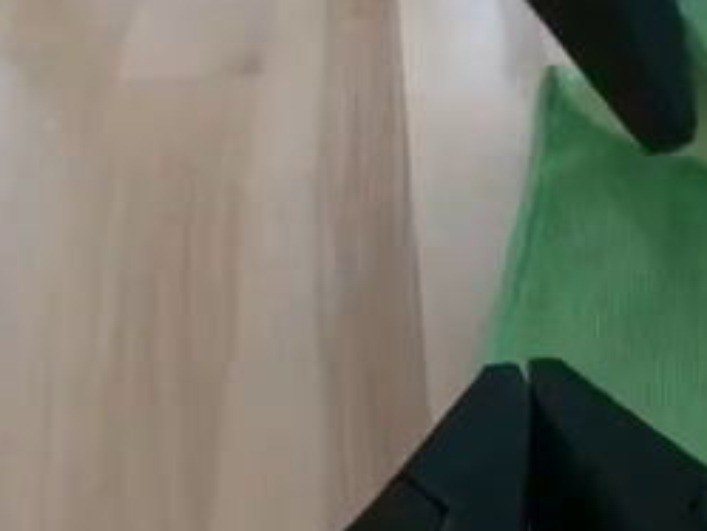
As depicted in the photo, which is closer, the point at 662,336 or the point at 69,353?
the point at 662,336

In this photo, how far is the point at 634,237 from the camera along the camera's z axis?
22.5 centimetres

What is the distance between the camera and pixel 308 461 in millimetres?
201

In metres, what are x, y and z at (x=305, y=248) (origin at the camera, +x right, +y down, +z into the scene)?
(-0.012, -0.005, 0.246)

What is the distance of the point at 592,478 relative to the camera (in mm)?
74

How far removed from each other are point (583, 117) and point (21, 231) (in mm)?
160

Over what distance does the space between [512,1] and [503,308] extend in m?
0.150

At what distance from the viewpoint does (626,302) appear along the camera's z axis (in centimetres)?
21.5

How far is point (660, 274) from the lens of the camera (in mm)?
218

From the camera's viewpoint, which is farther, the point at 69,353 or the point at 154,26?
the point at 154,26

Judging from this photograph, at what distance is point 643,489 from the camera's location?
71 mm

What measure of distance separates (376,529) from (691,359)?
0.512 ft

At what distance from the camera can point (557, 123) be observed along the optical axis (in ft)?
0.856

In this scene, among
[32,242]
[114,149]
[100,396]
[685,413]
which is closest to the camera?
[685,413]

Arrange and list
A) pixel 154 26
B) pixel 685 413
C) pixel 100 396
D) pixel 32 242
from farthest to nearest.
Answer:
pixel 154 26
pixel 32 242
pixel 100 396
pixel 685 413

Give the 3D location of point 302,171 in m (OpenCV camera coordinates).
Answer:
(-0.014, -0.027, 0.267)

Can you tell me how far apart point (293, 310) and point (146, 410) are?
0.139 ft

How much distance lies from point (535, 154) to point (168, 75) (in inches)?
5.02

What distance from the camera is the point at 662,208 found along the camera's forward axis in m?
0.228

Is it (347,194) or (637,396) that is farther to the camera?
(347,194)

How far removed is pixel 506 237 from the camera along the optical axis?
0.794 feet

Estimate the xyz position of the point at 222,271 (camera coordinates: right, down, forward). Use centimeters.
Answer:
(-3.3, 0.1, 24.3)

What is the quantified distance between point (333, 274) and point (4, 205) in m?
0.100
